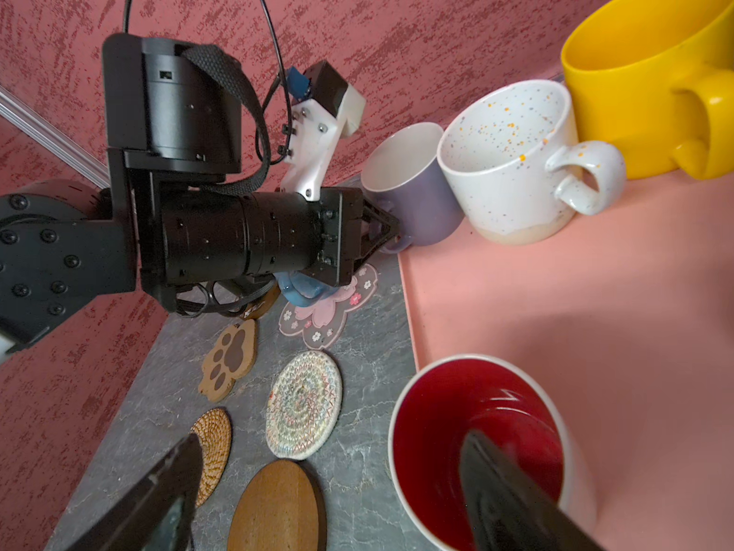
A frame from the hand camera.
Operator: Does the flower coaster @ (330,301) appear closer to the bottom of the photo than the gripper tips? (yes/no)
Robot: No.
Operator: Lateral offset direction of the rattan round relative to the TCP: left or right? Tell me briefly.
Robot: I'm going with left.
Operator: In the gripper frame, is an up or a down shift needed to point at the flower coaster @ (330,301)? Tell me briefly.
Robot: Shift down.
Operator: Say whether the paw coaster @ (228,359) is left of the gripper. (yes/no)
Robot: Yes
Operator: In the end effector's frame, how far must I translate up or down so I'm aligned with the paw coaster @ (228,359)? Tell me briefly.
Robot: You'd move 0.231m down.
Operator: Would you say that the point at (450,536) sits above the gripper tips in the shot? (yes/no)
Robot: No.
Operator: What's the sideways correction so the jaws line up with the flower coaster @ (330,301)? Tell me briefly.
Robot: Maybe 0.009m right.
